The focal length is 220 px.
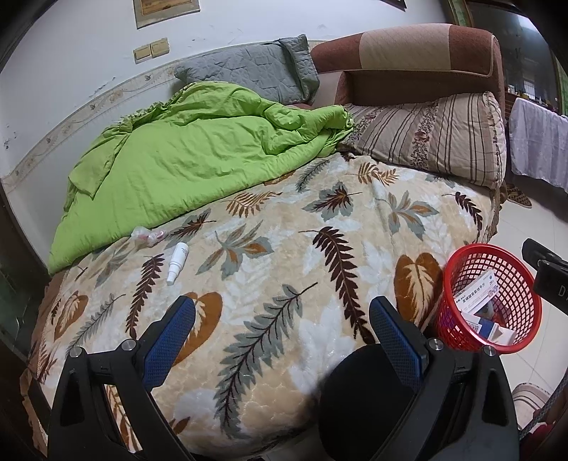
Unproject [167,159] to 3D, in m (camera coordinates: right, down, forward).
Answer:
(-0.392, -0.260, 0.630)

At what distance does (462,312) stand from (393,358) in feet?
1.063

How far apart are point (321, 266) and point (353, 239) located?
0.275 ft

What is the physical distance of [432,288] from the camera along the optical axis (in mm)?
270

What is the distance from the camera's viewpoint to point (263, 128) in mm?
745

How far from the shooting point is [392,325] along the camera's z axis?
0.083 meters

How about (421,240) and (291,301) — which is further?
(421,240)

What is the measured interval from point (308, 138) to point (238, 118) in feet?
0.945

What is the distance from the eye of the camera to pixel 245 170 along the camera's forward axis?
2.167ft

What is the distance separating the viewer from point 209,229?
498 millimetres

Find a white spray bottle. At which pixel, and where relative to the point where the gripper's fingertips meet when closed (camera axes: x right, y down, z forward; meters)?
[177,262], offset (-0.209, 0.017, 0.264)

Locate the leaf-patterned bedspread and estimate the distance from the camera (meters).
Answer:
(269,255), 0.385 meters

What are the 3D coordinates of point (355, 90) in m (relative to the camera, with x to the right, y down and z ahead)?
(0.353, -0.715, 0.852)

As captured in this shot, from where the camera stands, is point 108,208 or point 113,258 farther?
point 108,208

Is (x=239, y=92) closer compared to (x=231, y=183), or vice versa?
(x=231, y=183)

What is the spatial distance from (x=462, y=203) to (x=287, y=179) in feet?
1.635

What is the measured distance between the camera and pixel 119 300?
1.122ft

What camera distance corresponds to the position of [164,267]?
420 millimetres

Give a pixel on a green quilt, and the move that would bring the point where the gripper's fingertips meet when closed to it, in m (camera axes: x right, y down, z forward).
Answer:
[199, 156], offset (-0.283, -0.306, 0.535)

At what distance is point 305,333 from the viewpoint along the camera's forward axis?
253 millimetres

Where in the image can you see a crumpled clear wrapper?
[148,236]
